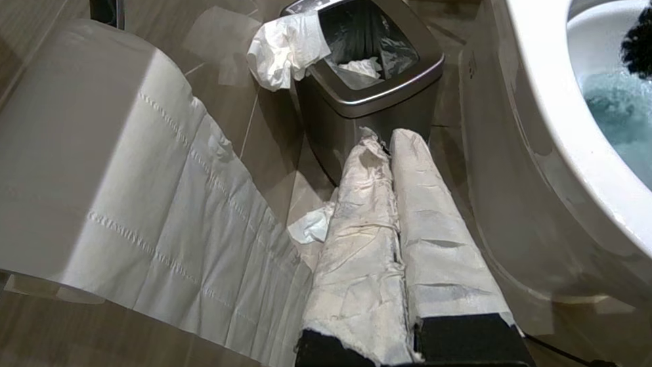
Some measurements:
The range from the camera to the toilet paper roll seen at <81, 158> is 7 inches.
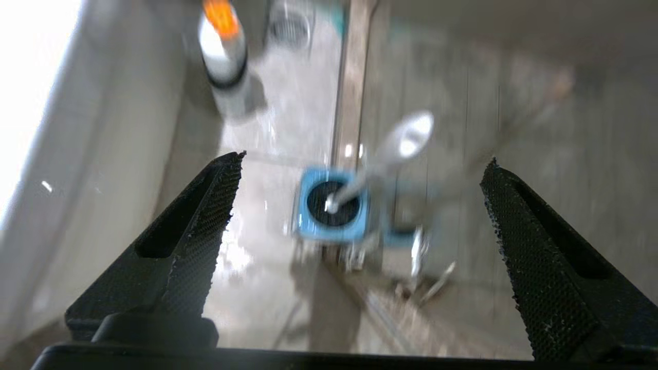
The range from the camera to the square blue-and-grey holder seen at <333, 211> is 19 inches.
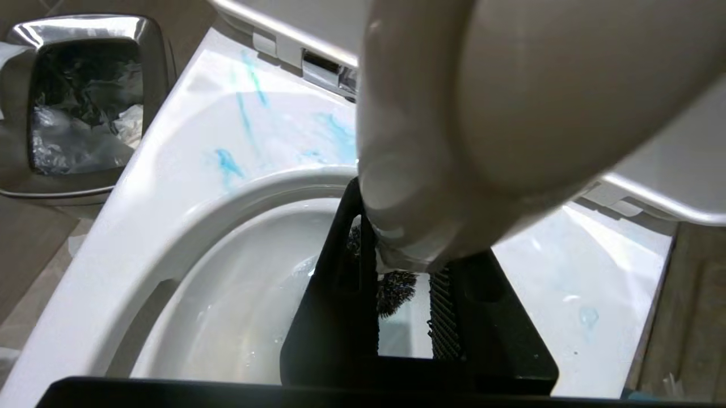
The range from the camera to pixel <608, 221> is 11 inches.
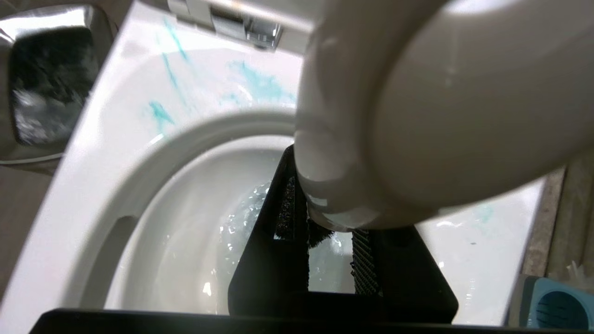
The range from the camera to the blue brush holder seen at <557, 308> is 18 inches.
